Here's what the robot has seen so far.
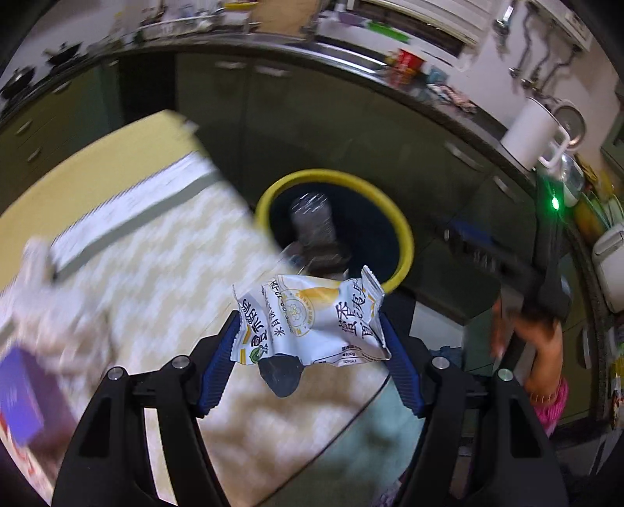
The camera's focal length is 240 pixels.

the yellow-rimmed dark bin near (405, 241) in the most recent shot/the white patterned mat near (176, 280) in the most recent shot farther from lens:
yellow-rimmed dark bin
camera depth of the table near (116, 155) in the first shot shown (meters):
0.24
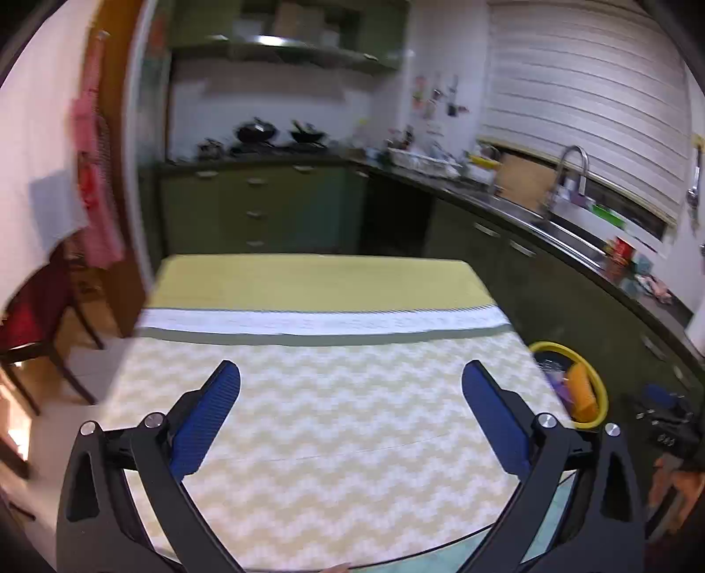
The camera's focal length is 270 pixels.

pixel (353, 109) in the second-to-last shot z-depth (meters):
0.60
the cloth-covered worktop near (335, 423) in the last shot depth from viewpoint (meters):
0.26
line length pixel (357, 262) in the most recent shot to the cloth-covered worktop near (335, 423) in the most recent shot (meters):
0.33
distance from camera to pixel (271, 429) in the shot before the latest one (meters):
0.15
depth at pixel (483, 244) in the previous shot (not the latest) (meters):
0.16
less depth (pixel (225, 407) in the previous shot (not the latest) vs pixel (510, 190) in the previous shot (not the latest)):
pixel (225, 407) in the previous shot (not the latest)
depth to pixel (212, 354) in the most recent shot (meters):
0.31
